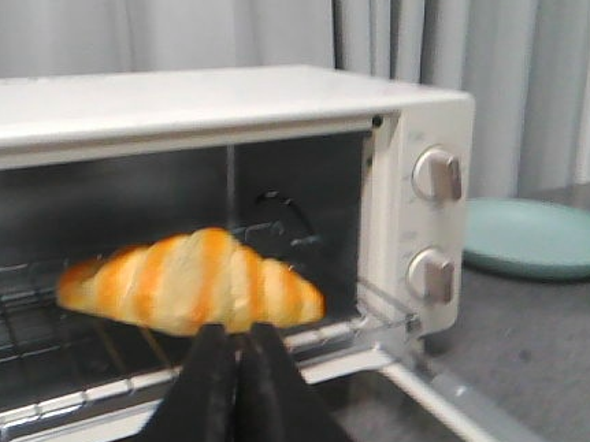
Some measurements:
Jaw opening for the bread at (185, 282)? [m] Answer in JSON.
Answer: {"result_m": 0.06}
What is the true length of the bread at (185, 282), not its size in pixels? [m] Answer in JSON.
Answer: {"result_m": 0.16}
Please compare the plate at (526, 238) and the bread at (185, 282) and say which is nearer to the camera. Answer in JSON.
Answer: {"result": "bread"}
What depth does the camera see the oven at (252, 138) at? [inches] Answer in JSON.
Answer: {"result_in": 15}
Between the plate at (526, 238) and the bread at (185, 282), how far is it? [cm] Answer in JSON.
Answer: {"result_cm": 49}
